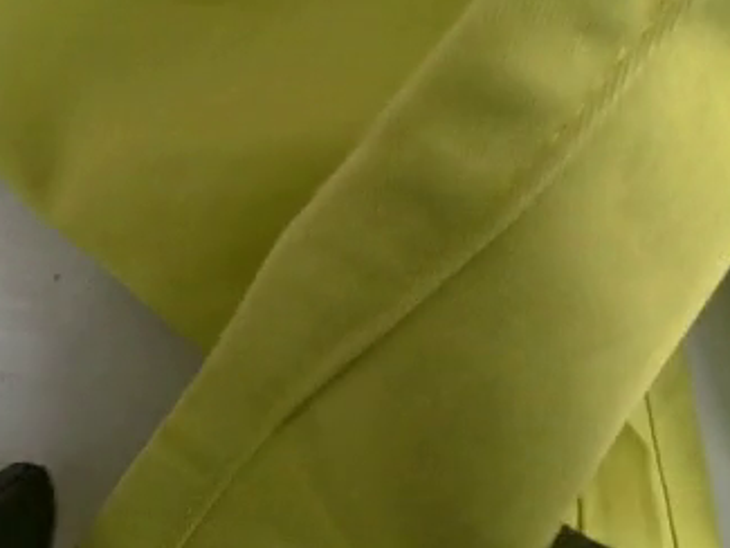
Prompt: Which object, the point at 398,142 or the point at 221,245, has more distance to the camera?
Response: point at 221,245

Prompt: what's the real distance the point at 562,504 to the point at 81,68
Report lengths in centimeters. Leave out the unit.
Response: 9.1

Prompt: Along the viewing direction, how far away is the point at 549,23? Report lengths in centimeters. Leave out the unit.
Response: 9.6

Prompt: Which of the point at 562,504 or the point at 81,68 is the shorter distance from the camera?
Response: point at 562,504

Prompt: What's the distance from my viewpoint to the point at 427,198? Report lengths in centimeters. Leave out the unit.
Response: 9.9

Prompt: At what distance from the camera does the point at 443,475 appear? Report lengths in centimeters. Leave out the unit.
Response: 10.6

Prompt: how far away is the point at 398,142 from the point at 443,475
Report lengths in centimeters. Leave out the unit.
Response: 3.9

